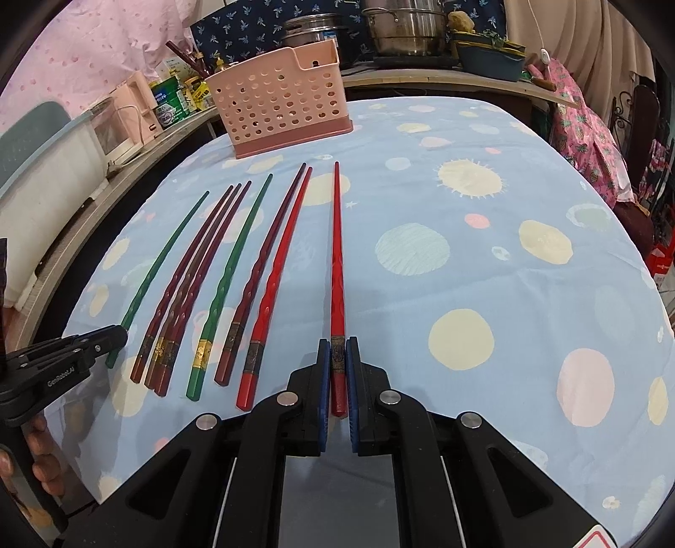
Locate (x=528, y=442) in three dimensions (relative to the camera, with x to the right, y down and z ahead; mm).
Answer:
(87, 74, 80)

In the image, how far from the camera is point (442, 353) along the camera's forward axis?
0.120m

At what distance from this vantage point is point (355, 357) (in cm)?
9.9

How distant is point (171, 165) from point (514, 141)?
646mm

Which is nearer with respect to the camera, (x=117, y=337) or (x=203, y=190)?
(x=117, y=337)

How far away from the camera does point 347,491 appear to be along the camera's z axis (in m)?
0.088

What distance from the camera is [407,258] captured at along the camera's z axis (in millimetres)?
162

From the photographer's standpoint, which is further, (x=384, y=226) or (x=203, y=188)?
(x=203, y=188)

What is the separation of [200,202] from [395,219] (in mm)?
242

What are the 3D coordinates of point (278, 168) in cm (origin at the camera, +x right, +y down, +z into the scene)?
(-7.1, -13.5, 28.1)

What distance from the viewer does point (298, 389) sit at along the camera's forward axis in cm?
8.0

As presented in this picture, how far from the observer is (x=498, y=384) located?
102 millimetres

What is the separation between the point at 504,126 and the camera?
0.280 meters

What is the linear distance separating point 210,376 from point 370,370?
104 millimetres

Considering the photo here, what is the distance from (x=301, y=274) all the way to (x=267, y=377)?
0.234ft

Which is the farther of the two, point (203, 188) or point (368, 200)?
point (203, 188)

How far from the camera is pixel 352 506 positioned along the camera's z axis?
0.272 ft

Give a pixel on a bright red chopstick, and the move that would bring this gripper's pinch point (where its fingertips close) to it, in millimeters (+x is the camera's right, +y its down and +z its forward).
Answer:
(338, 274), offset (-2, -42, 32)
